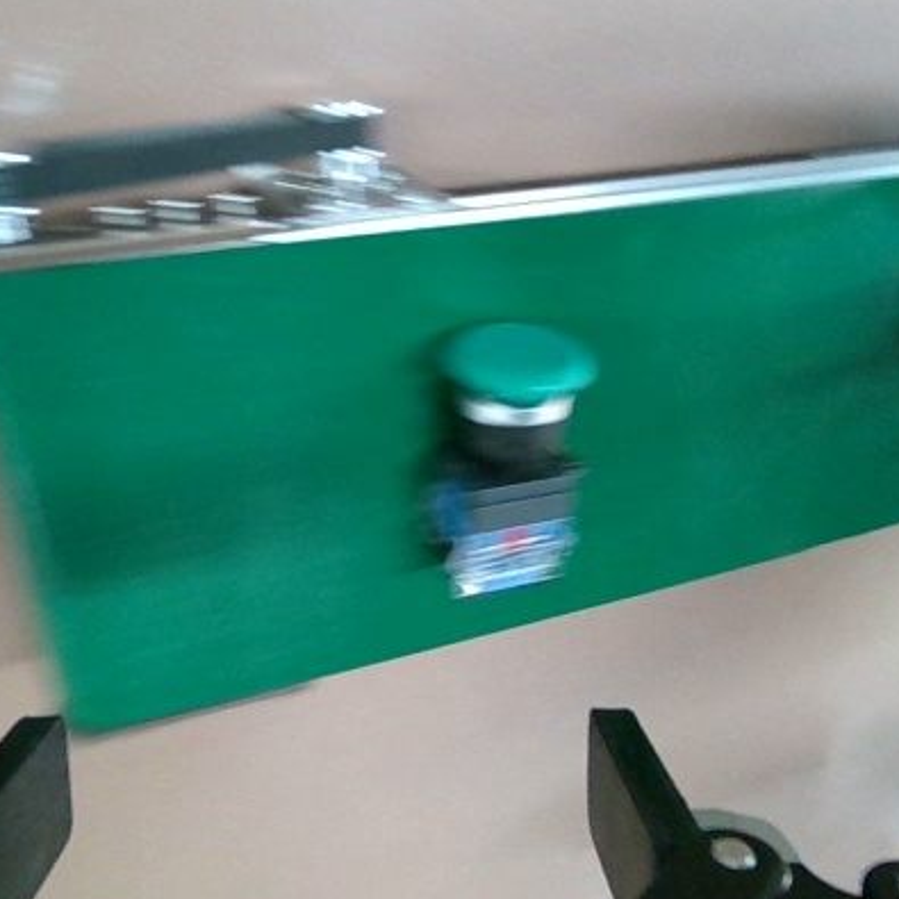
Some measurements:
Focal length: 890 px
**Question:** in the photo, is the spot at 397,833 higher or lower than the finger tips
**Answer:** lower

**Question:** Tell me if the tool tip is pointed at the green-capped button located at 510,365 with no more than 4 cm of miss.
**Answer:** no

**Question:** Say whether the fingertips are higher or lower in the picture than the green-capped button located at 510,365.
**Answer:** lower

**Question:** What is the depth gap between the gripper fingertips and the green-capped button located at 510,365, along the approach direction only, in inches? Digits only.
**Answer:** 3.6

